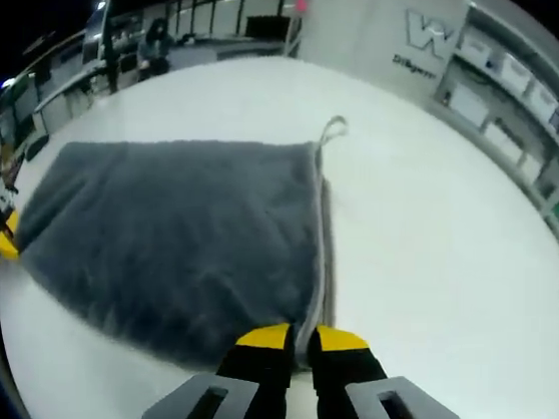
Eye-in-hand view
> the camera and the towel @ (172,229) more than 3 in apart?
Yep
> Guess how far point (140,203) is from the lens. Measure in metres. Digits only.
0.149
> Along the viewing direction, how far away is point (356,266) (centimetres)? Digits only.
15.4
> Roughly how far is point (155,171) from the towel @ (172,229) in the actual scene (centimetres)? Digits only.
6.9
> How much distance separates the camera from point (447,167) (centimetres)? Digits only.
30.1
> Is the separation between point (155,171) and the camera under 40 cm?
Yep
